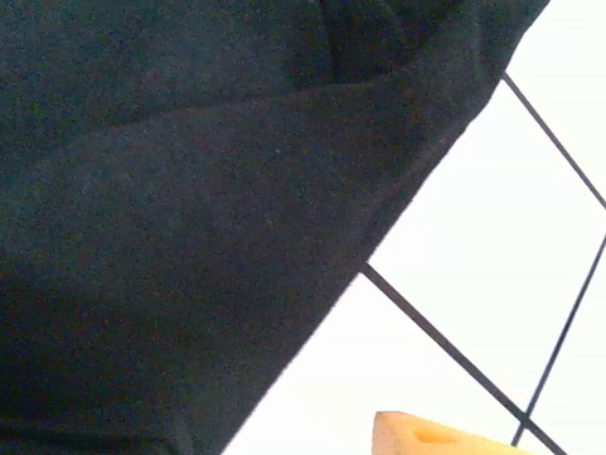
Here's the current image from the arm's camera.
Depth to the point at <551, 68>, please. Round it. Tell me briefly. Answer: Approximately 21 cm.
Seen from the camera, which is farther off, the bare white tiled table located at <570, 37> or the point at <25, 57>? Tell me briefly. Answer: The bare white tiled table located at <570, 37>, I'd say.
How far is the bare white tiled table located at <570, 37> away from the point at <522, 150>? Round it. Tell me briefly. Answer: Looks like 6 cm.
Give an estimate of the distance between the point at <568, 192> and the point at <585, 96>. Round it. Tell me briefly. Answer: Roughly 4 cm in a straight line.
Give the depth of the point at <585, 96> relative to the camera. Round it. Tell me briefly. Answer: Looks like 22 cm.
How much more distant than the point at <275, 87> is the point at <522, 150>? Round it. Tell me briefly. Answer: My estimate is 6 cm.
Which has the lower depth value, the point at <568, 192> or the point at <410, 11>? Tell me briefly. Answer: Pretty sure it's the point at <410, 11>.
